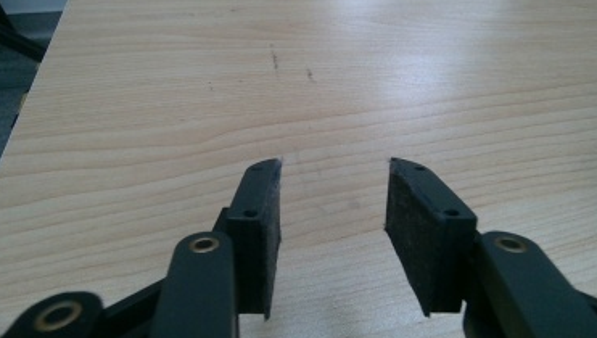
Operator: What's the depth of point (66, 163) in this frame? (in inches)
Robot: ~7.0 in.
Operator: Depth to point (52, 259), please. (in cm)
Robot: ~14.5 cm.
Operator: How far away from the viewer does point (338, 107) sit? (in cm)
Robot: ~21.2 cm.
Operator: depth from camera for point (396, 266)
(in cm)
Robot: ~14.9 cm.
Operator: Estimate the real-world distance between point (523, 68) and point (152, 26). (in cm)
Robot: ~27.4 cm.
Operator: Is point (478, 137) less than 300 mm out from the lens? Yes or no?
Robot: Yes.
